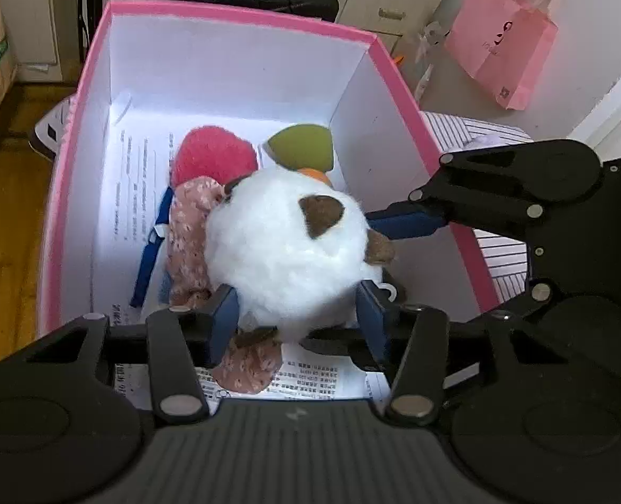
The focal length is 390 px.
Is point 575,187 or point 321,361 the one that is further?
point 321,361

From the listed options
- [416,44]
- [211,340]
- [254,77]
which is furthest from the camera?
[416,44]

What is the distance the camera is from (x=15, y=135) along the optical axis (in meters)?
0.89

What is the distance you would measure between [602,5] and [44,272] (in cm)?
107.0

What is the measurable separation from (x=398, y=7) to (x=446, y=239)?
3.787 ft

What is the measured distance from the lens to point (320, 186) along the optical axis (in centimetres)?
16.6

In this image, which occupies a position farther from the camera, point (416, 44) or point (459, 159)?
point (416, 44)

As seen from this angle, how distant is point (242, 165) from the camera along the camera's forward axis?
26.8cm

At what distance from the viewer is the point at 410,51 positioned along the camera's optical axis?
3.821 ft

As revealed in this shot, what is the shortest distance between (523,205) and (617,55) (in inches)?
33.39

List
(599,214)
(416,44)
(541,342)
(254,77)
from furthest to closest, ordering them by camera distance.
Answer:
(416,44) > (254,77) > (599,214) > (541,342)

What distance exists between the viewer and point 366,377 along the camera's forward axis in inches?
9.40

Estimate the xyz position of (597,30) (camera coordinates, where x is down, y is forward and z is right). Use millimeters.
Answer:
(-478, 623, 683)

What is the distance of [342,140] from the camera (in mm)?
329

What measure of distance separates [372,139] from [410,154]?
4.9 centimetres

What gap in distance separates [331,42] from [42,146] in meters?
0.31

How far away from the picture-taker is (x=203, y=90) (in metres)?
0.29

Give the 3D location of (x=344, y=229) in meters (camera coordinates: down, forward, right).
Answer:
(-0.009, 0.162, 0.014)

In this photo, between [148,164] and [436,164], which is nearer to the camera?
[436,164]

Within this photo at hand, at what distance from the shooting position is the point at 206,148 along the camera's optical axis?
25.9 cm

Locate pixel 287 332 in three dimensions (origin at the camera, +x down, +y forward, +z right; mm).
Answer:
(34, 163, -9)

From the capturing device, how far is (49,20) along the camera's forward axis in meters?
0.81

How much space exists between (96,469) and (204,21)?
269mm
